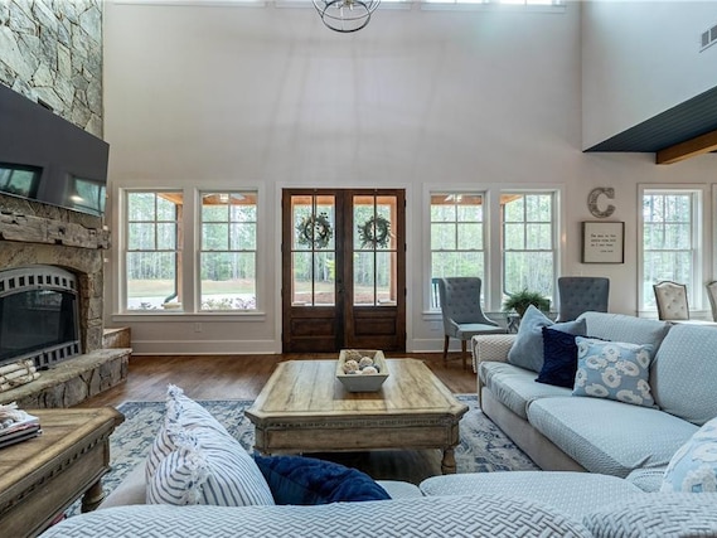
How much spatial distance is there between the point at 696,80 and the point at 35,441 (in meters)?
5.49

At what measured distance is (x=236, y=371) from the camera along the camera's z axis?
4.73m

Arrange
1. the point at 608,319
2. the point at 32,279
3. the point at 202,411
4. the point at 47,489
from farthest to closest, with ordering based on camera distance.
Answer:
1. the point at 32,279
2. the point at 608,319
3. the point at 47,489
4. the point at 202,411

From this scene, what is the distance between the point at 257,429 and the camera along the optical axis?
2.04m

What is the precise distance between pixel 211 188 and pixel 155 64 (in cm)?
178

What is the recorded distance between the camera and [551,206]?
593cm

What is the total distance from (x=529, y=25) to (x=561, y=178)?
7.04 feet

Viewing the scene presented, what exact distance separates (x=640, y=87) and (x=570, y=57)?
147cm

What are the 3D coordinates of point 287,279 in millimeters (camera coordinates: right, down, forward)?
(-971, 139, 5689)

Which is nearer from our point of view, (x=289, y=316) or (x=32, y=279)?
(x=32, y=279)

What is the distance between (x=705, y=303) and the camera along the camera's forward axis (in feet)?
19.3

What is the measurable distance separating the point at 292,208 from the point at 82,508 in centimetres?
444

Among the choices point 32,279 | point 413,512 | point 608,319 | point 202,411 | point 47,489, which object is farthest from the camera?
point 32,279

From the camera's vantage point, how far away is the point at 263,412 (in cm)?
206

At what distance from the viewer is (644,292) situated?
233 inches

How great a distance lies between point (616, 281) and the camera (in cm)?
584

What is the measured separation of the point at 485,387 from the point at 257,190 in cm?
391

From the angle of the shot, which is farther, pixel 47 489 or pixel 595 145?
pixel 595 145

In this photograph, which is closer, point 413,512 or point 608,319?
point 413,512

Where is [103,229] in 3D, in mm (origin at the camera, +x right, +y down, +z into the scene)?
(-2735, -419, 4410)

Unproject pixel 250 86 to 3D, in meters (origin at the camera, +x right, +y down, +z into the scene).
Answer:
(-1.46, -2.46, 5.57)

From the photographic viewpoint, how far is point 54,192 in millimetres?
3555

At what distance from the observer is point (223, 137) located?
558cm
